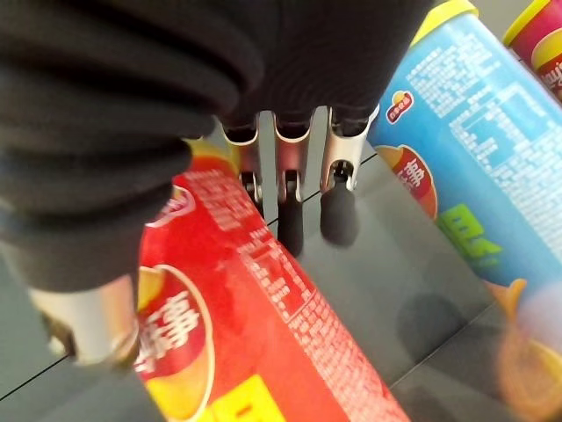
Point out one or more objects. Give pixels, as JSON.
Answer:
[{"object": "red can", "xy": [255, 326]}]

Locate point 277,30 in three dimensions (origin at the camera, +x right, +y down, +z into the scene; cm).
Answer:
(0.2, -3.9, 5.6)

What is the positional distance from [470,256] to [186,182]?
0.467 feet

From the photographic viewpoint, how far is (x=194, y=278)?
8.7cm

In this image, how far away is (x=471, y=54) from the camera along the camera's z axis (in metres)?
0.117

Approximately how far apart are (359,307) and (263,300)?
226mm

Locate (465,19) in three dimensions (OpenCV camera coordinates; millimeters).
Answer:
(84, -87, 118)

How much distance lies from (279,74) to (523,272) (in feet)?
0.452

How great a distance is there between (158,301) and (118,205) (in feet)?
0.137

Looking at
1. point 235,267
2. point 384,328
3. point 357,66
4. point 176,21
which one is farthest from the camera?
point 384,328

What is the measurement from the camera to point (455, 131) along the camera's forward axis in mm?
127

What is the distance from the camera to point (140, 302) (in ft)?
0.274

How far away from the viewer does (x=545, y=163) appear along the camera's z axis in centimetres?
11.2

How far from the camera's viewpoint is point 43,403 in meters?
0.266

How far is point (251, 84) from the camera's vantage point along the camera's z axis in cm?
6.5

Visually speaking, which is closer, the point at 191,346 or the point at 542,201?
the point at 191,346

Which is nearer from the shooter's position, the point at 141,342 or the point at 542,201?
the point at 141,342

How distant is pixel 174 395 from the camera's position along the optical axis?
0.259ft
